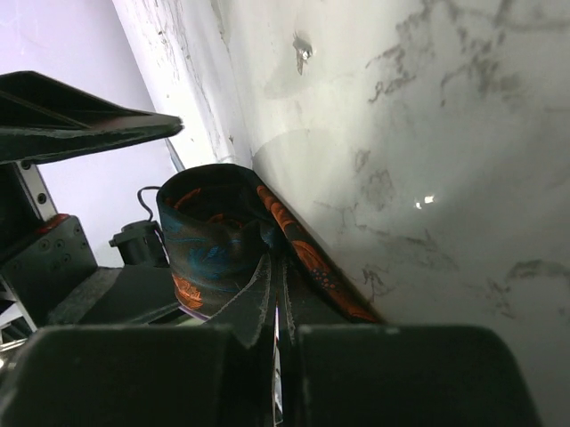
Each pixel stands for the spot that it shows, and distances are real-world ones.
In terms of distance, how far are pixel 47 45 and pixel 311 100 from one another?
2.341 ft

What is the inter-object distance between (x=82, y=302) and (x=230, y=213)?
0.104 meters

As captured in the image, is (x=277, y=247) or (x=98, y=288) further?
(x=98, y=288)

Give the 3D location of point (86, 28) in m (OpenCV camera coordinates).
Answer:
(-0.348, -0.329, 0.609)

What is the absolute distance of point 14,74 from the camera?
0.156 meters

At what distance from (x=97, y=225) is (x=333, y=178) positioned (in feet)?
2.906

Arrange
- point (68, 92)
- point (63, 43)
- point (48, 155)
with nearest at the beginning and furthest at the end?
point (48, 155) < point (68, 92) < point (63, 43)

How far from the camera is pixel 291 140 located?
0.102 meters

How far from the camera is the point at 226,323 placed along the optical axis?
7.9 cm

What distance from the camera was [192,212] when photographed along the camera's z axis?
0.545ft

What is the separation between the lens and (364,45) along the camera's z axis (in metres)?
0.057

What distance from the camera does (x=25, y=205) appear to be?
7.24 inches

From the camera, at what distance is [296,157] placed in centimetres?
10.4

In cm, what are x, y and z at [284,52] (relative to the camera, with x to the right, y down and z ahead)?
(0.0, -3.9, 8.3)

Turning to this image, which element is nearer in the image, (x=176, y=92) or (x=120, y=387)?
(x=120, y=387)

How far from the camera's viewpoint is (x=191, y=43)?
0.169 metres

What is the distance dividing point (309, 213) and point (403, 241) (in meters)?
0.047

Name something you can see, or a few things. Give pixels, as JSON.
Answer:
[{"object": "tie", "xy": [215, 241]}]
